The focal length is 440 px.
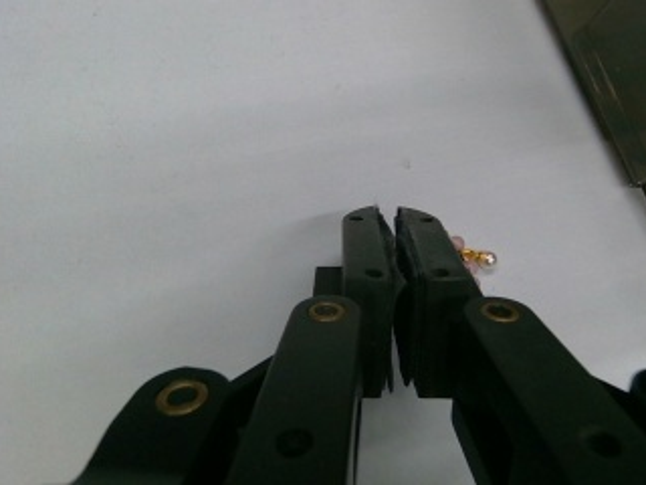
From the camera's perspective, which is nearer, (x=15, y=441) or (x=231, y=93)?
(x=15, y=441)

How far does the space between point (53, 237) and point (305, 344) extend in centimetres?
7.8

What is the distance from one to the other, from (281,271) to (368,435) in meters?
0.043

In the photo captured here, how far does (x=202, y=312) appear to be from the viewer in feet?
0.340

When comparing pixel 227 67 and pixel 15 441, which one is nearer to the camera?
pixel 15 441

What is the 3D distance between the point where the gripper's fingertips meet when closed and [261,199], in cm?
3.9

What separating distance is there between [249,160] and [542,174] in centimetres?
8.3

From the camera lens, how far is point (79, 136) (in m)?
0.117

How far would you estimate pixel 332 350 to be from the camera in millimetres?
60

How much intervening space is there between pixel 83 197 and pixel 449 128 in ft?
0.324

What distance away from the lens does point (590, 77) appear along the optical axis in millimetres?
127

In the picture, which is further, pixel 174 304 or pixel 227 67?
pixel 227 67

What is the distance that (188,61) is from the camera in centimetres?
12.7

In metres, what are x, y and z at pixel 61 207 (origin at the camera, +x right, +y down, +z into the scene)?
(-0.063, -0.008, 0.110)

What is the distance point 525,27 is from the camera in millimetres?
139

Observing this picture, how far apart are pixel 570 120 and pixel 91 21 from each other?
14.3 centimetres

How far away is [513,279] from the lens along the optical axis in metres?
0.112

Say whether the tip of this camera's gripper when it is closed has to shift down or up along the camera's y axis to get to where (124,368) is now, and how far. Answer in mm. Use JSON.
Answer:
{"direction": "down", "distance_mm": 20}

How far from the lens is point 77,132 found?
117 millimetres

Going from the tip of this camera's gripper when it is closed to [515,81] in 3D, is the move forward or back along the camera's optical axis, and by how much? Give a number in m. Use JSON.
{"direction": "forward", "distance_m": 0.020}

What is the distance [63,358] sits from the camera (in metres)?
0.099

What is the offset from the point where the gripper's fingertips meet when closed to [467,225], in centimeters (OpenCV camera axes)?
(2.1, -1.2, 0.4)

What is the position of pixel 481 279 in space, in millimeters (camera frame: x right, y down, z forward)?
(42, 10, 112)

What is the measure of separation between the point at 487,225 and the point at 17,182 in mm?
119

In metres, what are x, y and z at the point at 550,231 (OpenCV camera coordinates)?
(0.063, -0.003, 0.117)
